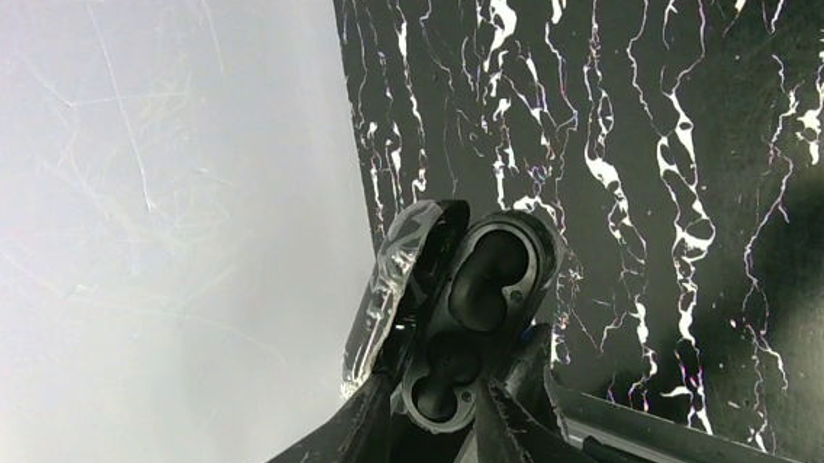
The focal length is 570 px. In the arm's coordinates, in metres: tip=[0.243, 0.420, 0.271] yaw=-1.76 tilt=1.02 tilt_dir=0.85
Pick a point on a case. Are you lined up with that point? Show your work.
Case: at (476, 315)
Spot straight below the gripper: (456, 376)
Gap right in the image: about 0.003 m
Gap up in the image: about 0.018 m
Image right, in the arm's axes = (cos(yaw), sin(yaw)) = (cos(-1.76), sin(-1.76)) = (-0.188, -0.982)
Image up, in the arm's axes = (-sin(yaw), cos(yaw)) = (0.982, -0.188)
Move = gap right * image right + gap up * image up = 0.003 * (-0.188, -0.982) + 0.018 * (0.982, -0.188) = (0.017, -0.006) m
Goal = tip + move = (0.243, 0.420) + (0.017, -0.006) = (0.260, 0.414) m
Distance to move = sqrt(0.017^2 + (-0.006)^2) = 0.018 m
Lined up (within 0.02 m)? 0.018 < 0.02, so yes
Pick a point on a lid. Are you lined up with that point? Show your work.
Lid: at (398, 286)
Spot straight below the gripper: (456, 376)
Gap right in the image: about -0.006 m
Gap up in the image: about 0.027 m
Image right, in the arm's axes = (cos(yaw), sin(yaw)) = (cos(-1.76), sin(-1.76)) = (-0.188, -0.982)
Image up, in the arm's axes = (-sin(yaw), cos(yaw)) = (0.982, -0.188)
Move = gap right * image right + gap up * image up = -0.006 * (-0.188, -0.982) + 0.027 * (0.982, -0.188) = (0.028, 0.001) m
Goal = tip + move = (0.243, 0.420) + (0.028, 0.001) = (0.271, 0.421) m
Distance to move = sqrt(0.028^2 + 0.001^2) = 0.028 m
Lined up (within 0.02 m)? 0.028 >= 0.02, so no
